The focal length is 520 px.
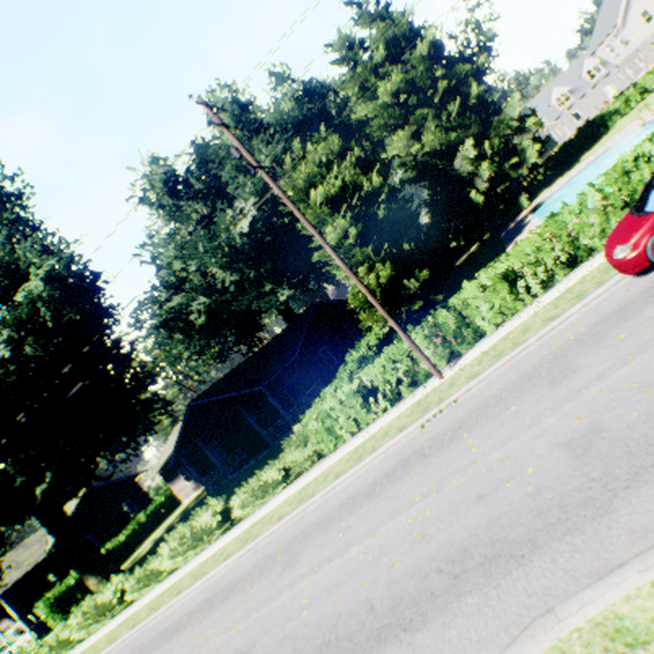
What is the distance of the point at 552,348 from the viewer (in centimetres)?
1185

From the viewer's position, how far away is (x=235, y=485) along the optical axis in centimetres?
3344

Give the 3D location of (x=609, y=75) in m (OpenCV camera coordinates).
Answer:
(37.18, -33.15, 63.53)

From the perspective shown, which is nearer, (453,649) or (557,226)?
(453,649)

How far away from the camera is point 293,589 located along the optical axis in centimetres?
1179

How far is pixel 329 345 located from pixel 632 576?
35570 millimetres

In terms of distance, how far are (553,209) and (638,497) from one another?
129 feet

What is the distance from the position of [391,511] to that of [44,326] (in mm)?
22371

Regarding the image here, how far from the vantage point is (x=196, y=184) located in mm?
47420

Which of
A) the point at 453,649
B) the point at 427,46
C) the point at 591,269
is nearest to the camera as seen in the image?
the point at 453,649

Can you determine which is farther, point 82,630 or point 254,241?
point 254,241

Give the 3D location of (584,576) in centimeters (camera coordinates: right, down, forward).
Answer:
(282, 270, 562)

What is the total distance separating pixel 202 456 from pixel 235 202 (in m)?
22.6

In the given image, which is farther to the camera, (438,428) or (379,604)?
(438,428)

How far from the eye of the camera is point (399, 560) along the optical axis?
359 inches

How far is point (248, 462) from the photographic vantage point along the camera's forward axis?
3748 centimetres

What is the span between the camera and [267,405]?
1591 inches

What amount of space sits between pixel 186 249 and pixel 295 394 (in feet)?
56.5

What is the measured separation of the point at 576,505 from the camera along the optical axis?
6.68m

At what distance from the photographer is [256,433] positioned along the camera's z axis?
138ft

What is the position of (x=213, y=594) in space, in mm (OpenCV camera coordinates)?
(-3273, 7883, 16383)

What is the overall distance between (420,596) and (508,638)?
2141 millimetres

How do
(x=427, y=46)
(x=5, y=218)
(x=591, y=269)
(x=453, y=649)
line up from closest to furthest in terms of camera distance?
(x=453, y=649), (x=591, y=269), (x=5, y=218), (x=427, y=46)
